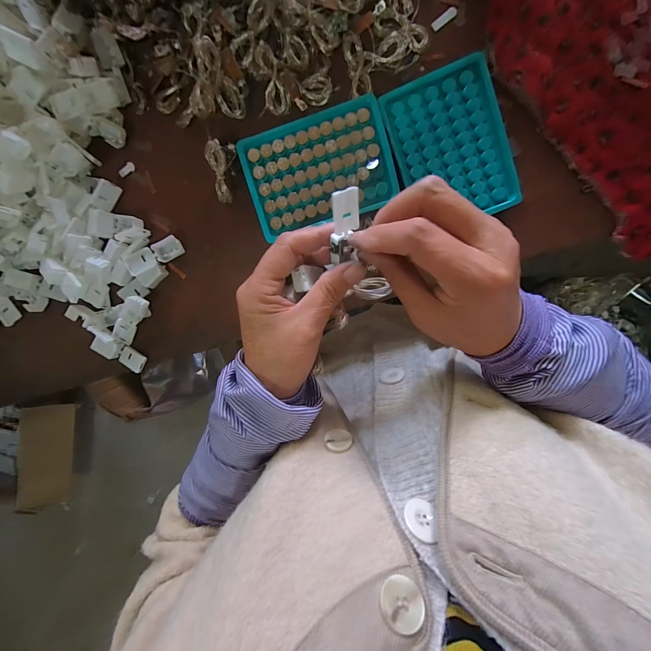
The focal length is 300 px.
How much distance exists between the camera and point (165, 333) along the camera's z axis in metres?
0.329

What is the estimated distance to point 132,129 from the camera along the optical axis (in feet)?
0.969

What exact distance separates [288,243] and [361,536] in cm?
19.1

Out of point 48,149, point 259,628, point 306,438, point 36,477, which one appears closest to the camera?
point 259,628

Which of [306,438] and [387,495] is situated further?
[306,438]

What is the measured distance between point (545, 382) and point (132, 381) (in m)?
0.969

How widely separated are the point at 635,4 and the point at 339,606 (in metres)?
0.508

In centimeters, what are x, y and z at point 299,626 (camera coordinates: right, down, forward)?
(-1.4, 15.5, 15.7)

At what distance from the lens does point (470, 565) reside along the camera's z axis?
16.5cm

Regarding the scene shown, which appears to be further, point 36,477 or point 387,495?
point 36,477

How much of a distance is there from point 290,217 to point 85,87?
221mm

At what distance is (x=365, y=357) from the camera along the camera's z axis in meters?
0.350

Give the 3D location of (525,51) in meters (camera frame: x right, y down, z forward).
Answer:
(0.176, -0.241, 0.262)

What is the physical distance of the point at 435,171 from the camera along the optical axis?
28.4 centimetres

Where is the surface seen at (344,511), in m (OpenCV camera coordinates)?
(0.012, 0.120, 0.196)

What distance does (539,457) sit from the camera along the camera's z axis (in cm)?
18.9

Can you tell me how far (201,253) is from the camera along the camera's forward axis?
1.020 ft

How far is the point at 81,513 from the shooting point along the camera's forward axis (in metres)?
1.319

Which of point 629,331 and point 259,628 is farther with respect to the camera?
point 629,331

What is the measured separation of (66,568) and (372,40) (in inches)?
83.57

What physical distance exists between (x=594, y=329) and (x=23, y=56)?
1.640 ft

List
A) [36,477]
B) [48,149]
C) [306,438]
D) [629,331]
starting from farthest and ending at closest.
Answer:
1. [36,477]
2. [629,331]
3. [48,149]
4. [306,438]

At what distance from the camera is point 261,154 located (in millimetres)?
276
